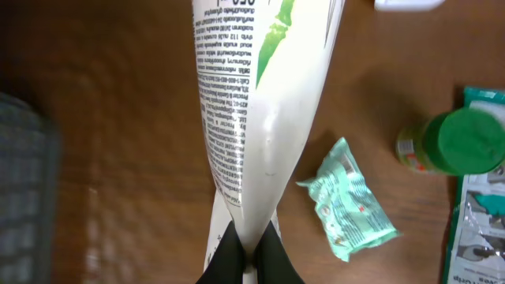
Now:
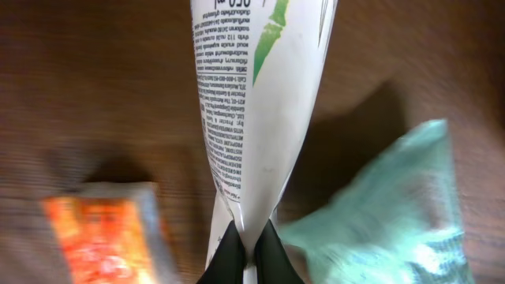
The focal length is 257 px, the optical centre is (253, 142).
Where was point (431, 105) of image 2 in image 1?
[367, 142]
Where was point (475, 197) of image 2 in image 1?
[391, 179]
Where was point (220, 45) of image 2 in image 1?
moved
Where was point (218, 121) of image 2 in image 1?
moved
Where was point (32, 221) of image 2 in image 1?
[193, 196]
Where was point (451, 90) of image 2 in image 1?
[372, 137]
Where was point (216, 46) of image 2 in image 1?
moved
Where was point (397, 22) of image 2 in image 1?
[350, 114]
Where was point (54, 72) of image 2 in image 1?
hidden
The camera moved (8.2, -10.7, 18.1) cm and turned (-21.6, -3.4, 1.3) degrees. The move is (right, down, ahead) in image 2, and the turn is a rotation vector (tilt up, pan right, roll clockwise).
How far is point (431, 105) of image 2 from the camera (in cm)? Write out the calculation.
In image 1: (367, 142)
Lens distortion: small
Without the rotation = (367, 142) rotated by (21.6, 3.4, -1.3) degrees = (395, 35)
Shift in y = 35 - 105 = -70 px
Pixels from centre = 35 - 142 = -107 px
Depth = (focal length · move down - pixels from centre · move ahead) / shift = (257 · (-10.7) - (-107) · 18.1) / (-70) = (-2749.9 - (-1936.7)) / (-70) = -813.2 / (-70) = 11.6 cm
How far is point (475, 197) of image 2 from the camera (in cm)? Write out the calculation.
In image 1: (391, 179)
Lens distortion: small
Without the rotation = (391, 179) rotated by (21.6, 3.4, -1.3) degrees = (414, 77)
Shift in y = 77 - 197 = -120 px
Pixels from centre = 77 - 142 = -65 px
Depth = (focal length · move down - pixels from centre · move ahead) / shift = (257 · (-10.7) - (-65) · 18.1) / (-120) = (-2749.9 - (-1176.5)) / (-120) = -1573.4 / (-120) = 13.1 cm
